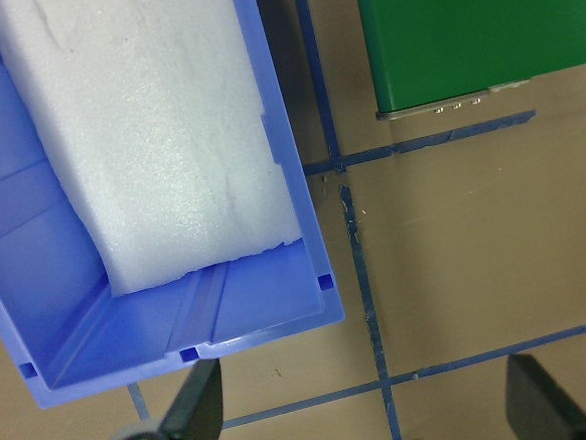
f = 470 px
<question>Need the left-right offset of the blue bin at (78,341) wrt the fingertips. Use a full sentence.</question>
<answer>The lateral move that lines the hand up with the blue bin at (78,341) is 18.5 centimeters to the left.</answer>
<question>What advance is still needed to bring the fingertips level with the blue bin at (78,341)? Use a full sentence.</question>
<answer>Counting only the direction the gripper points, the blue bin at (78,341) is ahead of the jaw tips by 16.1 centimeters.</answer>
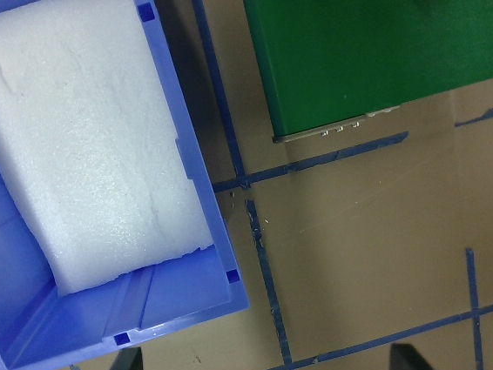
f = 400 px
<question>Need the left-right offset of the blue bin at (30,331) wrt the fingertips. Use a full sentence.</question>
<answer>The lateral move that lines the hand up with the blue bin at (30,331) is 18.4 centimeters to the left.</answer>
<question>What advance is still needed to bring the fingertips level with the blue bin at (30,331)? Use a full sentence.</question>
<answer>Counting only the direction the gripper points, the blue bin at (30,331) is ahead of the jaw tips by 17.8 centimeters.</answer>
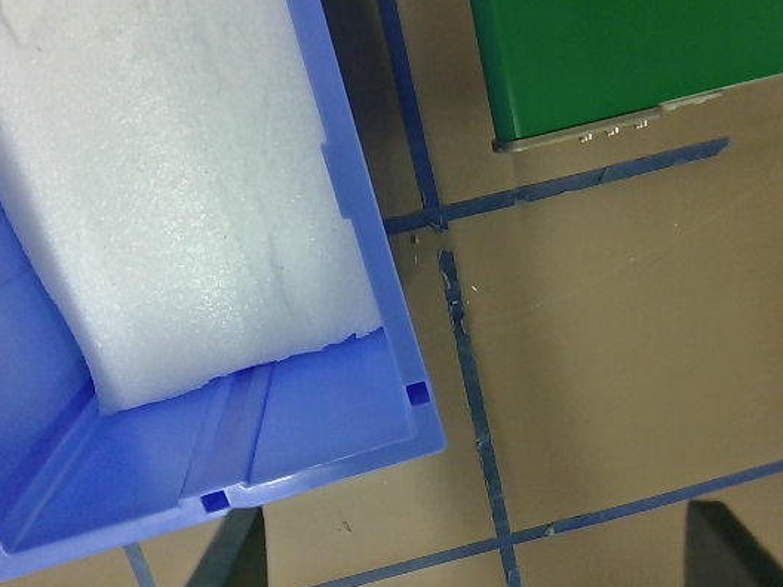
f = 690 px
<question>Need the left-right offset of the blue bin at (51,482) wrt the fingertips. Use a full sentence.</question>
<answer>The lateral move that lines the hand up with the blue bin at (51,482) is 18.6 centimeters to the left.</answer>
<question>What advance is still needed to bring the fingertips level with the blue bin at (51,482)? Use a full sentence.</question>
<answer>Counting only the direction the gripper points, the blue bin at (51,482) is ahead of the jaw tips by 16.0 centimeters.</answer>
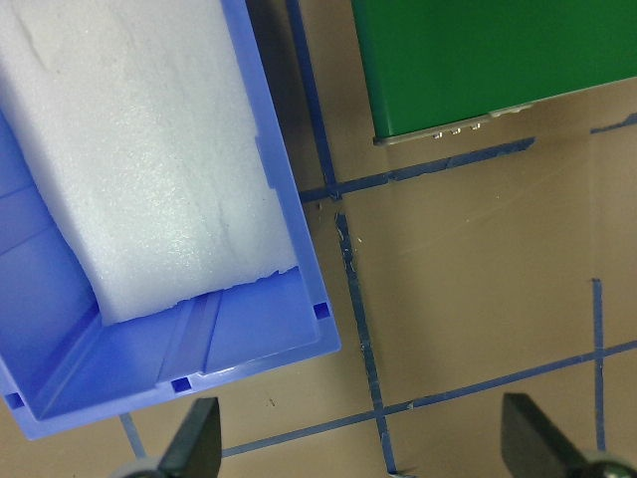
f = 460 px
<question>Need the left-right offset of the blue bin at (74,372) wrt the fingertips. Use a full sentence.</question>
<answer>The lateral move that lines the hand up with the blue bin at (74,372) is 18.4 centimeters to the left.</answer>
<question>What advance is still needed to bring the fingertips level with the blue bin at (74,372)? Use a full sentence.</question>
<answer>Counting only the direction the gripper points, the blue bin at (74,372) is ahead of the jaw tips by 15.5 centimeters.</answer>
